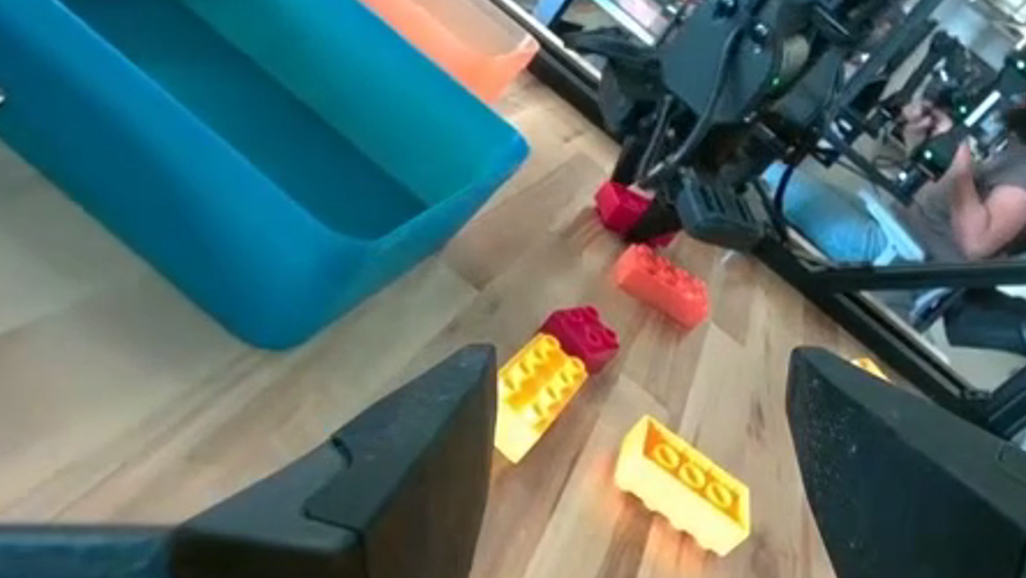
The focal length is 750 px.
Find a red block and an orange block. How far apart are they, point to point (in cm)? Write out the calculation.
Red block: at (578, 329), depth ≈ 38.8 cm
Orange block: at (657, 283), depth ≈ 50.0 cm
Offset across the image ≈ 5.5 cm
Depth offset = 50.0 - 38.8 = 11.2 cm
Straight-line distance = √(offset across the image² + depth offset²) = √(5.5² + 11.2²) = 12.5 cm
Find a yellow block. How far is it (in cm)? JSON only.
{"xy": [544, 375], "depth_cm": 33.7}
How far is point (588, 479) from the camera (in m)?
0.335
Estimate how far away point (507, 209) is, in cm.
48.3
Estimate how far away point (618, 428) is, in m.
0.378
